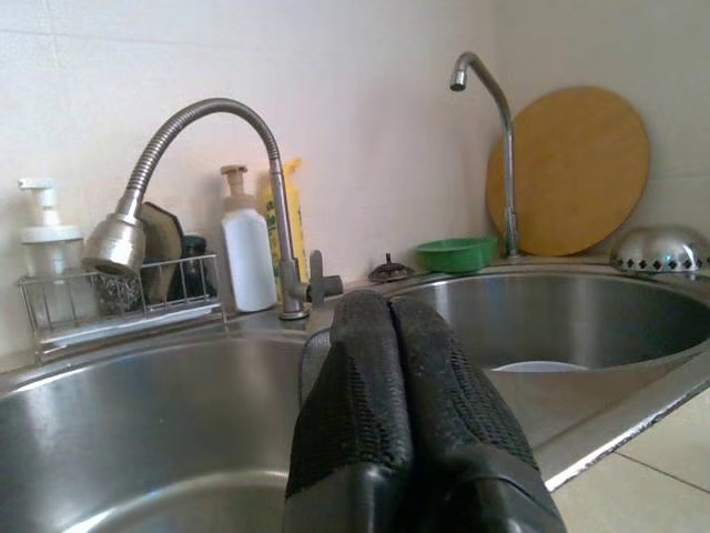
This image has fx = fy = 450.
Input: From where this photo was taken, how far away is the spot at pixel (63,62)? Use m.
Output: Maybe 0.493m.
Input: From where this photo was taken, how far away is the spot at pixel (354,273)? Use m.
Output: Maybe 0.720m.
Input: From where this photo was taken, how far away is the spot at pixel (266,199)? Use m.
Output: Maybe 0.600m.
Input: From where this photo was taken, how far away is the spot at pixel (376,166)? Use m.
Output: Maybe 0.733m.
Input: From where this photo was taken, how far away is the spot at pixel (408,230)? Use m.
Output: Maybe 0.776m.
